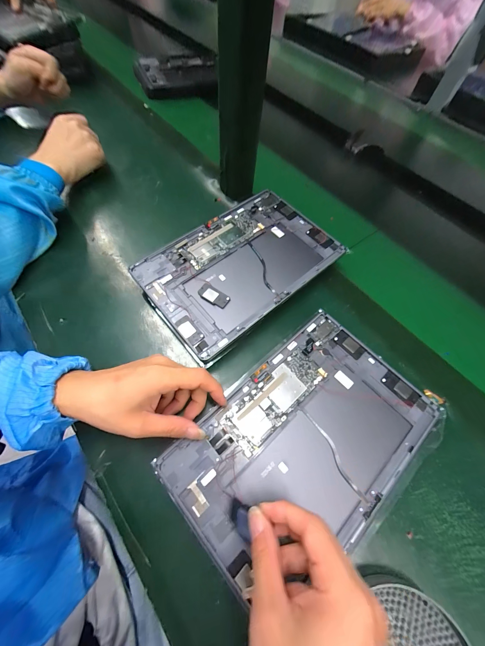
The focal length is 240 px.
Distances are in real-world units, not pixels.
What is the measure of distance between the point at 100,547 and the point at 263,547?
0.266 metres

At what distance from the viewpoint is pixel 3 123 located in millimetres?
487

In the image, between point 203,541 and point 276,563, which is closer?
point 276,563

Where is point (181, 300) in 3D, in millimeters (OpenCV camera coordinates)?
(-77, -28, 307)

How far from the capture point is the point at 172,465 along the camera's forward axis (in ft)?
0.760

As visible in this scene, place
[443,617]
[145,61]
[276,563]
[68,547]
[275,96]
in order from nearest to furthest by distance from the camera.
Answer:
[276,563], [443,617], [68,547], [275,96], [145,61]

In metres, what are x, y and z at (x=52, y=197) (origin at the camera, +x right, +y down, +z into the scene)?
(-0.270, -0.179, 0.348)

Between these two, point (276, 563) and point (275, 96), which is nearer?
point (276, 563)

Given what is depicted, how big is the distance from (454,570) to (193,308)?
358mm

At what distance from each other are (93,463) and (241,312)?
0.218 metres

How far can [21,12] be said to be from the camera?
22.12 inches

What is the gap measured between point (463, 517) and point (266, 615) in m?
0.230

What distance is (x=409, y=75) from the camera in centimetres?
89.5

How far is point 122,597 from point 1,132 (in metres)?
0.809

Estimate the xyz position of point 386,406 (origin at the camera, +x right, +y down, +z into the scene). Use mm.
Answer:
(158, 92, 268)

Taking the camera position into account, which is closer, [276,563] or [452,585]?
[276,563]

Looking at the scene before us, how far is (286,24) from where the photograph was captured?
3.160 feet

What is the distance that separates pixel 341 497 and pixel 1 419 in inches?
12.21

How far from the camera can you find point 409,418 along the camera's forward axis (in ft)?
0.858

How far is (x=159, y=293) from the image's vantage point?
312 mm

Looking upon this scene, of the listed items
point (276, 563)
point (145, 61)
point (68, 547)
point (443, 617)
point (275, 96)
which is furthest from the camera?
point (145, 61)

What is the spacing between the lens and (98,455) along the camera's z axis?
0.244m

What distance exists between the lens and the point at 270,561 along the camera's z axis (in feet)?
0.519
